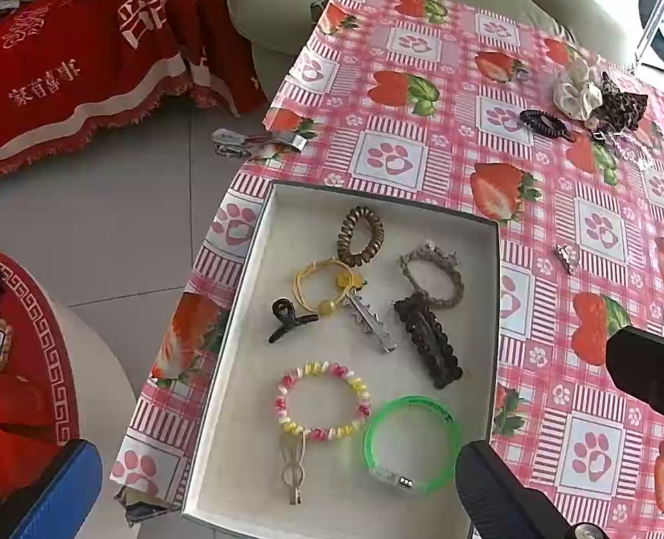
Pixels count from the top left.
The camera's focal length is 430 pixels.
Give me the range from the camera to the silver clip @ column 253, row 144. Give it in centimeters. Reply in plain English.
The silver clip @ column 253, row 144 lies at roughly 45.7 centimeters from the camera.

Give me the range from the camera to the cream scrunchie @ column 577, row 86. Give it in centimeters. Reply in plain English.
The cream scrunchie @ column 577, row 86 lies at roughly 49.1 centimeters from the camera.

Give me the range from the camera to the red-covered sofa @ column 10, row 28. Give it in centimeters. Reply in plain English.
The red-covered sofa @ column 10, row 28 lies at roughly 78.5 centimeters from the camera.

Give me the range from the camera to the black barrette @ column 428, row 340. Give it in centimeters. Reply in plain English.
The black barrette @ column 428, row 340 lies at roughly 34.1 centimeters from the camera.

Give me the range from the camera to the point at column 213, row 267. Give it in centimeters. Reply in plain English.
The point at column 213, row 267 lies at roughly 37.3 centimeters from the camera.

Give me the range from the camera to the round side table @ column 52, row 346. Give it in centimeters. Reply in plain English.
The round side table @ column 52, row 346 lies at roughly 53.4 centimeters from the camera.

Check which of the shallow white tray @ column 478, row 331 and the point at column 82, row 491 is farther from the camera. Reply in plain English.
Out of the shallow white tray @ column 478, row 331 and the point at column 82, row 491, the one further from the camera is the shallow white tray @ column 478, row 331.

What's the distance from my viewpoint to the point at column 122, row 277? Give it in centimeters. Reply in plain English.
The camera sees the point at column 122, row 277 at a depth of 94.2 centimeters.

